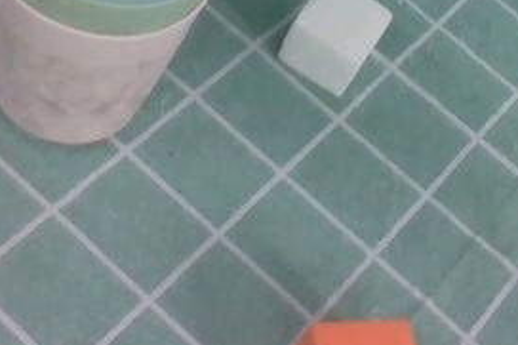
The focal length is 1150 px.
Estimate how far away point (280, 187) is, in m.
0.476
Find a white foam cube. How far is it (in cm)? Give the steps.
Pixel: (343, 23)
Edge pixels: (302, 13), (367, 56)
Apparent span = sqrt((367 - 302)**2 + (56 - 13)**2) = 78 px
Real span ~ 3.3 cm
Depth = focal length * real span / apparent span = 1150 * 3.3 / 78 = 48.7 cm
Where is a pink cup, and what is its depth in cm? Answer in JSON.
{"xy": [71, 86], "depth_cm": 41.1}
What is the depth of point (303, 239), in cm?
46.6
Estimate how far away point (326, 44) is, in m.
0.488
